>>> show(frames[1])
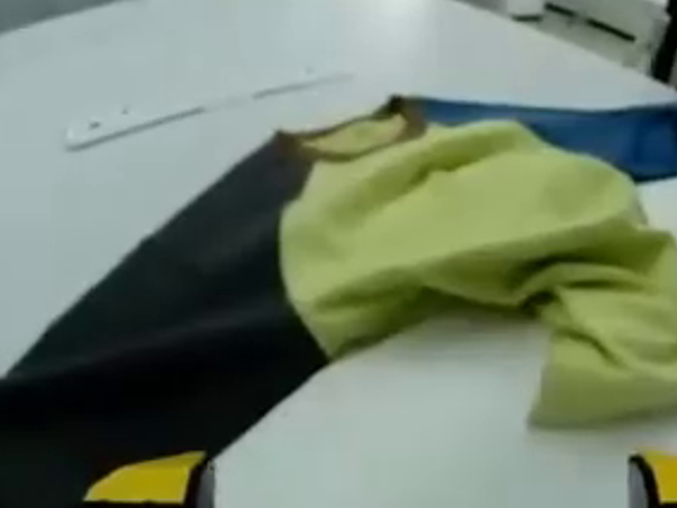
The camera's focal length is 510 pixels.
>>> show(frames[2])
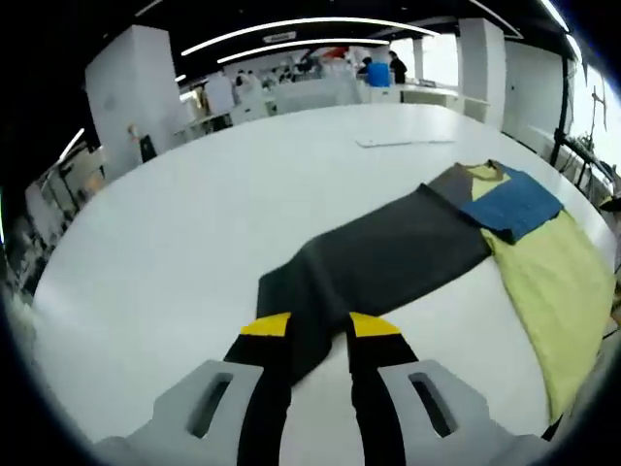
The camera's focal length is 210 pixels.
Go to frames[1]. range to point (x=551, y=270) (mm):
237
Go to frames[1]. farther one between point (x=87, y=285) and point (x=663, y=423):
point (x=87, y=285)
